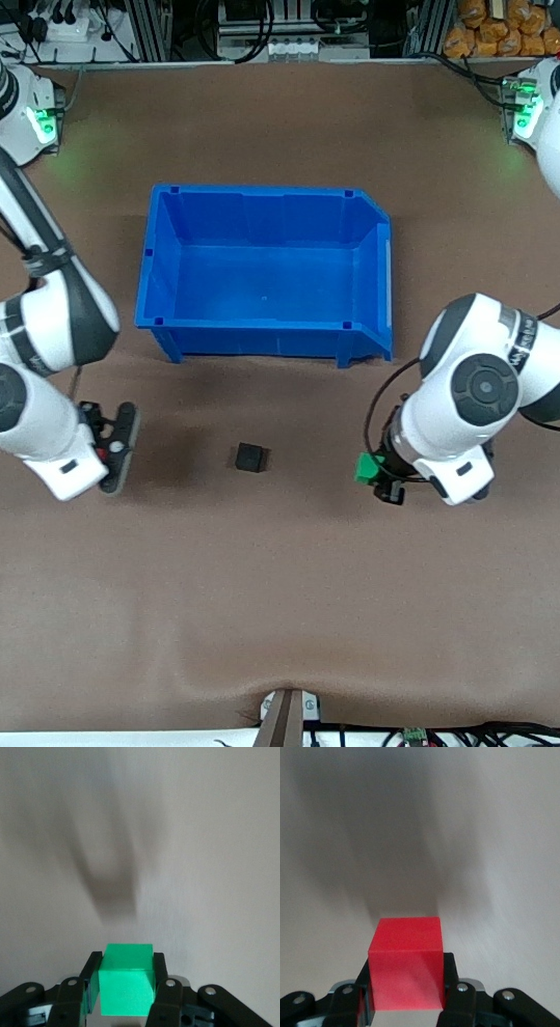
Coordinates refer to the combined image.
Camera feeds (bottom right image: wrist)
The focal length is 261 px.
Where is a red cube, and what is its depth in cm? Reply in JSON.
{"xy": [407, 968], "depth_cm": 11.9}
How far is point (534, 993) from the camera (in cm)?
19.6
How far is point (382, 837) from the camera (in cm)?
18.8
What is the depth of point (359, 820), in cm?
18.7
